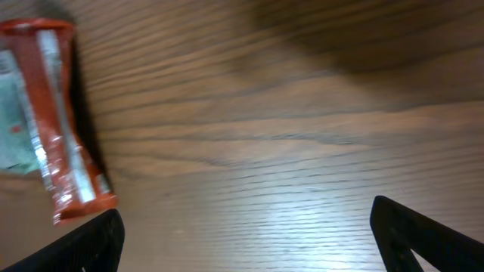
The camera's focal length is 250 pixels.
Want the pale green packet at (17, 154) closer to the image centre? Push it from which side, left or right?
Left
If y increases upward from the bottom of the image, is the y of the orange wrapper minus the y of the pale green packet at (17, 154) positive or negative?
Positive
If the robot was trying to centre the orange wrapper, did its aim overshoot to the left?
No
Judged from the camera's view, is the sentence 'the orange wrapper is not on the gripper's right' true or false?
True
Want the pale green packet at (17, 154) closer to the image centre? Push it from which side, right or left?
Left
With scissors working down from the picture's top, which of the pale green packet at (17, 154) or the orange wrapper do they reach first?
The orange wrapper
